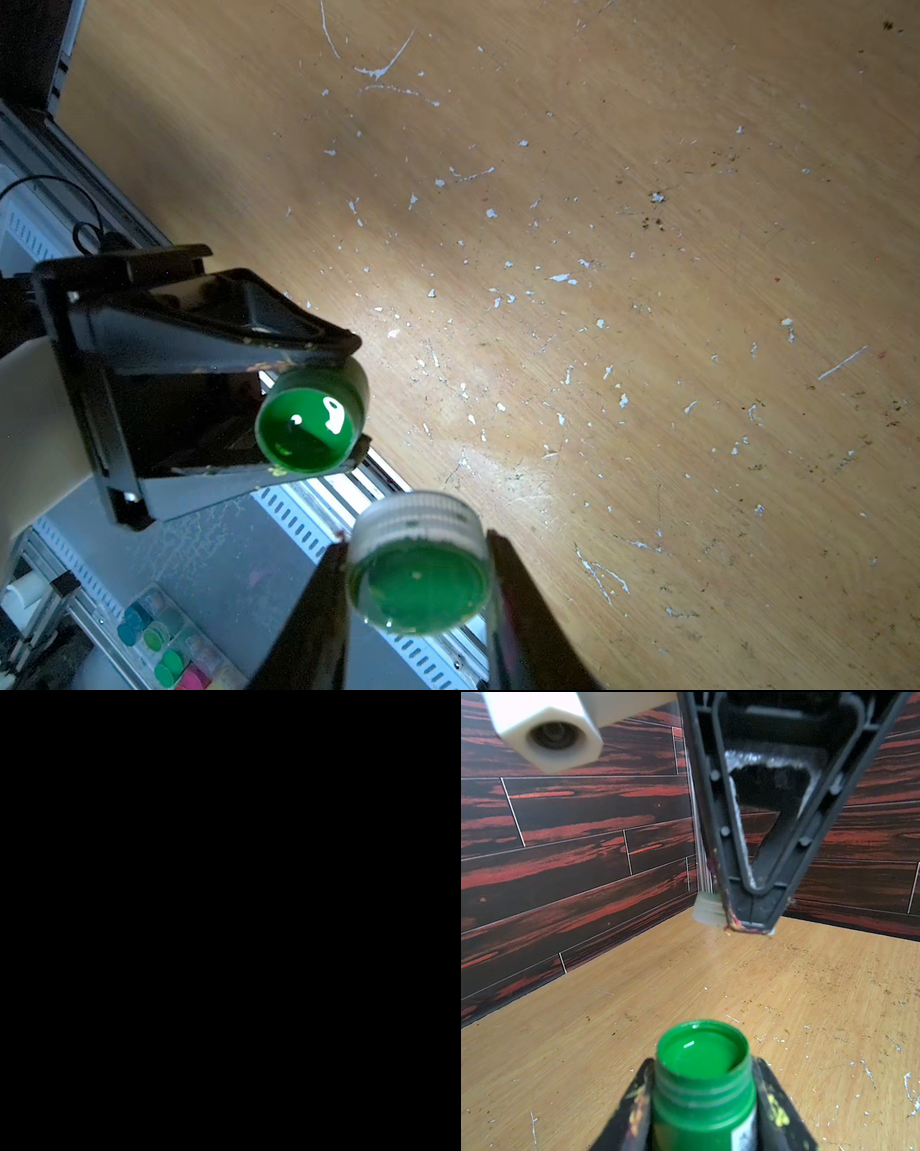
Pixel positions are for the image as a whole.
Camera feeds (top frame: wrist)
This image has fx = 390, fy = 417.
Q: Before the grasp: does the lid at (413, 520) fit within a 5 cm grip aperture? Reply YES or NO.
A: YES
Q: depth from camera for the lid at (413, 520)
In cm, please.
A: 7.8 cm
